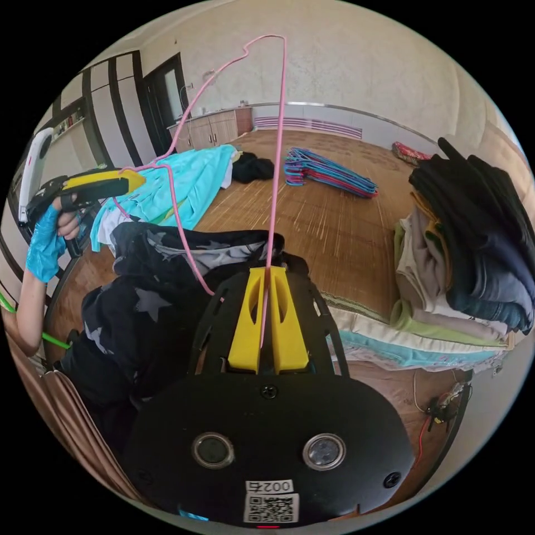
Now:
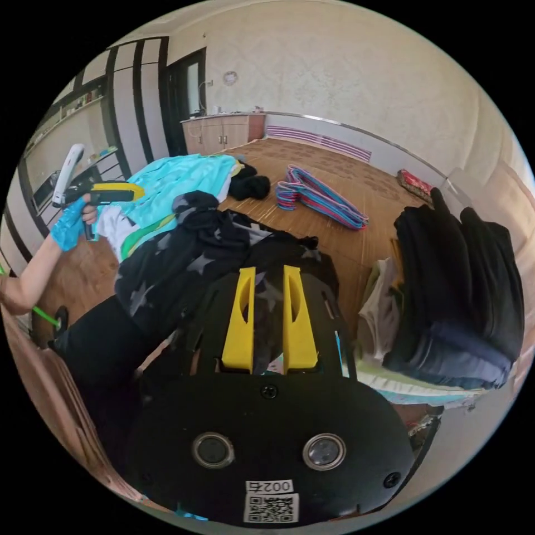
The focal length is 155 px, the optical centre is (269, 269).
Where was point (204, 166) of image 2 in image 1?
[204, 156]
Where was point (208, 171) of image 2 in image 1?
[209, 159]
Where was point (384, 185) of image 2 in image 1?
[382, 158]
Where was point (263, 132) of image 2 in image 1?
[251, 125]
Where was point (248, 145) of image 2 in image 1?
[239, 139]
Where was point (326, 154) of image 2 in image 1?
[318, 136]
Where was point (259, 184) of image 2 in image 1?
[263, 164]
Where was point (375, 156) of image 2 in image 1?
[367, 132]
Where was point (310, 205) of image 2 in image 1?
[318, 179]
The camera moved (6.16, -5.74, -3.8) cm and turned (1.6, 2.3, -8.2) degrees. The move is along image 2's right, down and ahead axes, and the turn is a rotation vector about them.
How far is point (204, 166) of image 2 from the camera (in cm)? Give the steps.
Match in image 1: (204, 156)
Lens distortion: too large to triangulate
Depth ~ 65.5 cm
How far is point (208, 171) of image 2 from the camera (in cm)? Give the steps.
Match in image 1: (209, 159)
Lens distortion: too large to triangulate
Depth ~ 61.5 cm
